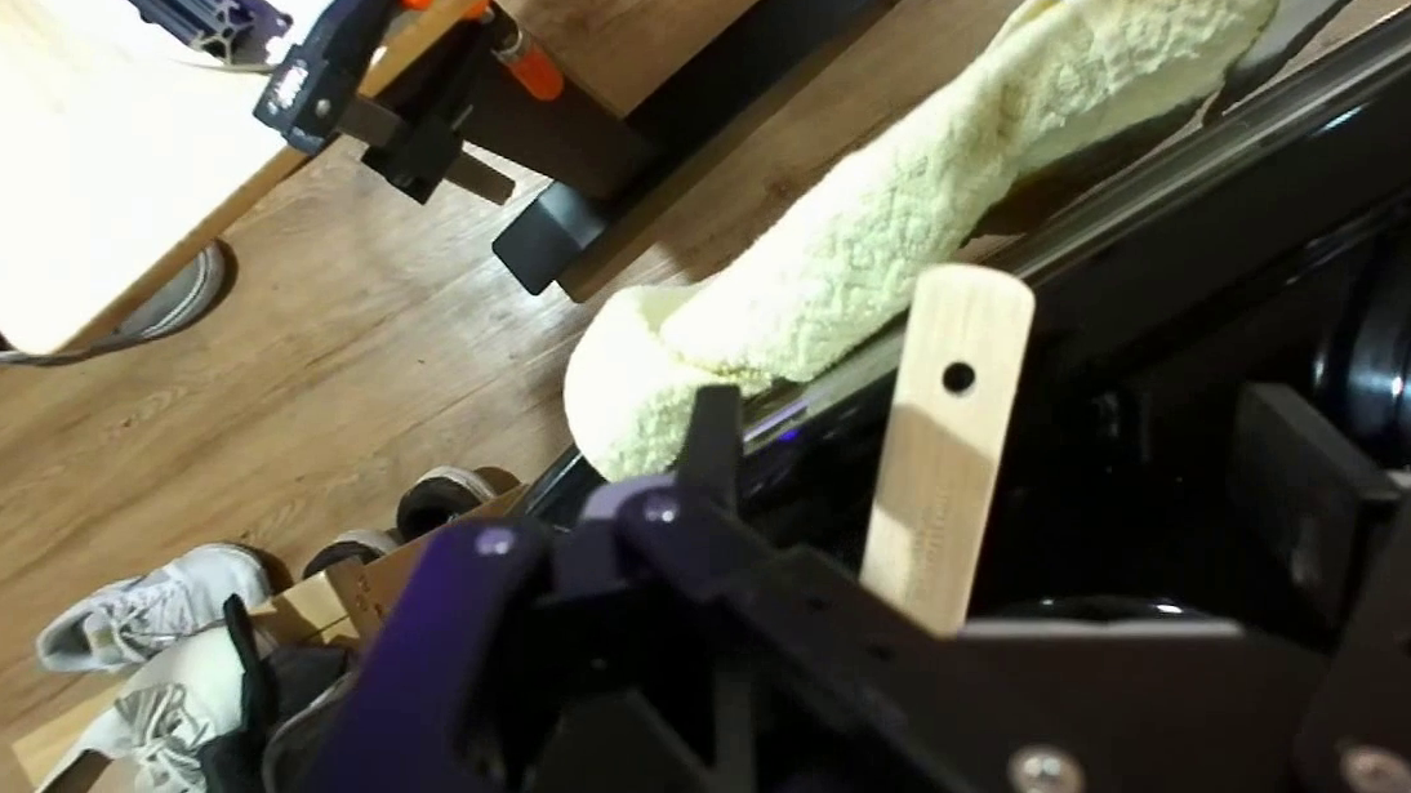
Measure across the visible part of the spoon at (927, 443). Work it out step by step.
Real size ≈ 2.1 cm
Edge pixels: (885, 434), (1001, 459)
Apparent size = √((1001 - 885)² + (459 - 434)²) = 119 px
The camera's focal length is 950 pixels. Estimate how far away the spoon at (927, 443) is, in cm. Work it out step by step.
Depth = focal length · real size / apparent size = 950 · 2.1 / 119 = 16.8 cm
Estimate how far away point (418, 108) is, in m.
0.485
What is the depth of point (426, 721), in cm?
8.0
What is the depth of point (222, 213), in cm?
42.9
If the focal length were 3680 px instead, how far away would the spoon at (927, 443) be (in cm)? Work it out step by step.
Depth = focal length · real size / apparent size = 3680 · 2.1 / 119 = 64.9 cm
